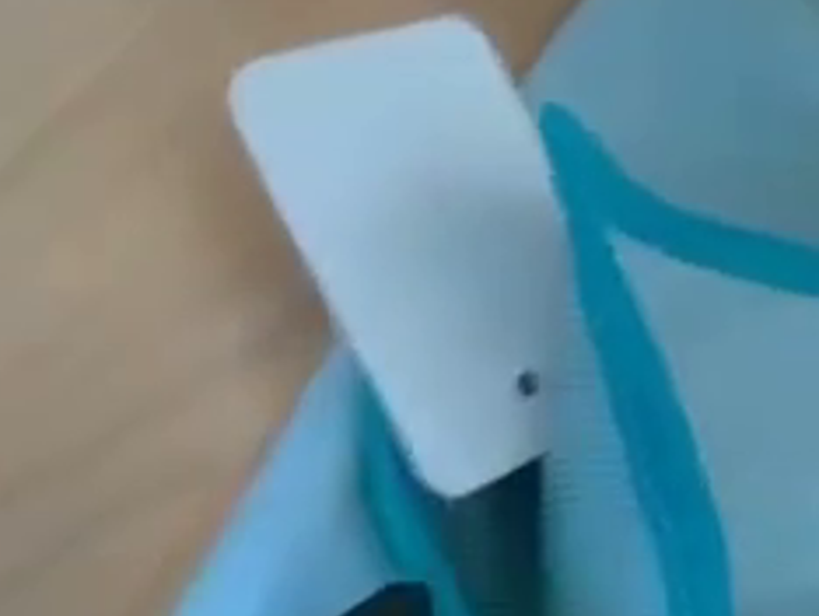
The longest measurement of the small white label at column 386, row 124 is around five centimetres.
